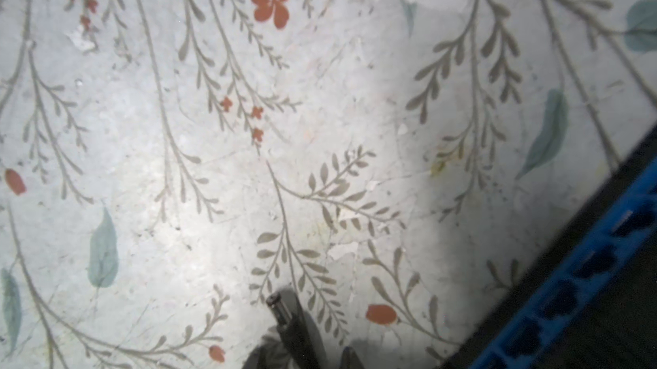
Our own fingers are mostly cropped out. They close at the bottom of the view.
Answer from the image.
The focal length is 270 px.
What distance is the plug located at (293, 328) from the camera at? 94 millimeters
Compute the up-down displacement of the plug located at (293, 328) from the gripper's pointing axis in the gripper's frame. Up by 11 millimeters
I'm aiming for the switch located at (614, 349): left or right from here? Right
